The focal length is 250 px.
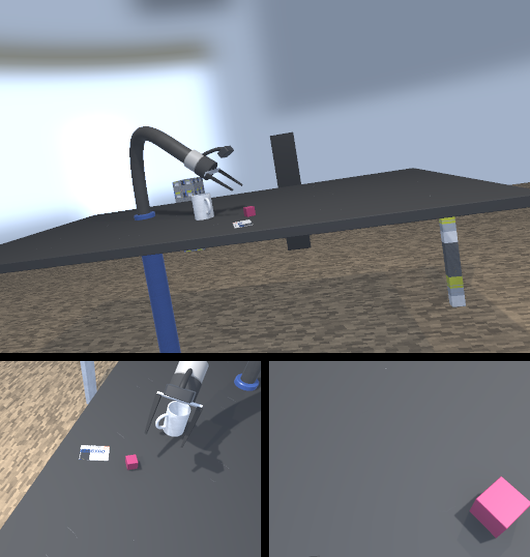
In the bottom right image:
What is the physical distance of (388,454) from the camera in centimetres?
25.0

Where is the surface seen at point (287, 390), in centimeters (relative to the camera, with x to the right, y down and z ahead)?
(-13.1, -8.1, 30.1)

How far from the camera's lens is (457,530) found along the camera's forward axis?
0.209m

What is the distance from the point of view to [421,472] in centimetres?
23.8

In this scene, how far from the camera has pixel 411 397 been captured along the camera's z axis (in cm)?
28.4

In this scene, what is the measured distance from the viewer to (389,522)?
216 mm

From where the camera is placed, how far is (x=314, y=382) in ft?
1.003

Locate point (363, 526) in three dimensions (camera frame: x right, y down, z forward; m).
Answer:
(-0.030, 0.057, 0.216)

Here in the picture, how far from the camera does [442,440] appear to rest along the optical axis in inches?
9.97

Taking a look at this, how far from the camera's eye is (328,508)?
0.226 m

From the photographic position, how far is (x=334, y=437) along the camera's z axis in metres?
0.264

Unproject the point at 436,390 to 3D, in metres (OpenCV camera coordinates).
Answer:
(0.043, -0.080, 0.288)
